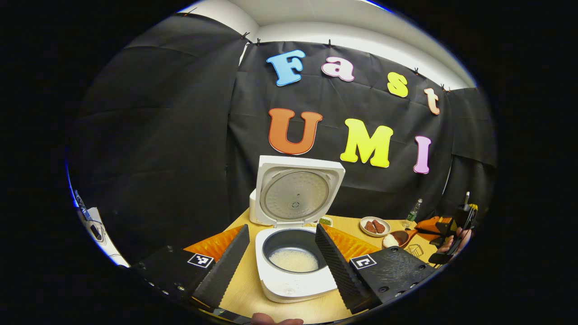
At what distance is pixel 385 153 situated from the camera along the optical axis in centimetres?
72.9

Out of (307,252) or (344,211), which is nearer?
(307,252)

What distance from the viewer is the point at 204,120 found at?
619mm

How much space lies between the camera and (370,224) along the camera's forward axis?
0.609 meters

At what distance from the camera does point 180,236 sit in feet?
1.792

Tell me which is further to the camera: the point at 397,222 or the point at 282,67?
the point at 282,67

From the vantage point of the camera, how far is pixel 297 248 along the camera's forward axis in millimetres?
398

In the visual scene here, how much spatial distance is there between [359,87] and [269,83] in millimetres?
557

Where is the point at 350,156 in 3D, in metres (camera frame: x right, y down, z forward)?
(0.356, -0.052, 0.776)

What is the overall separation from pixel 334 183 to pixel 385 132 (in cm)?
64.2

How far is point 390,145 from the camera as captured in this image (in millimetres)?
712

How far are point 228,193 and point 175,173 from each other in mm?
399

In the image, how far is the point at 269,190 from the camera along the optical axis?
13.13 inches

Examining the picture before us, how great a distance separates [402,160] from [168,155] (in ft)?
4.215

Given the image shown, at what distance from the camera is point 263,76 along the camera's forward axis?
73.9cm

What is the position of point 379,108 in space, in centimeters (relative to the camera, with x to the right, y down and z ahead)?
(55.2, -39.0, 68.0)

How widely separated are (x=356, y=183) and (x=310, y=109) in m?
0.559

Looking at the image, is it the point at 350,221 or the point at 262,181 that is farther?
the point at 350,221

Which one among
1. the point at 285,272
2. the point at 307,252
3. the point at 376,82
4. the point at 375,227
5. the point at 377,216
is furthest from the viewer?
the point at 377,216

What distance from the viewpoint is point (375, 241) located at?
46.9cm

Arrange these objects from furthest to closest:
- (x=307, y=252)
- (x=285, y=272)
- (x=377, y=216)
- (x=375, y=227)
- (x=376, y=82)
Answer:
(x=377, y=216), (x=376, y=82), (x=375, y=227), (x=307, y=252), (x=285, y=272)

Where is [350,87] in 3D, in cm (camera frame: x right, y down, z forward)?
(37.1, -52.5, 69.1)

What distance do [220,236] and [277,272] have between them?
0.215 m
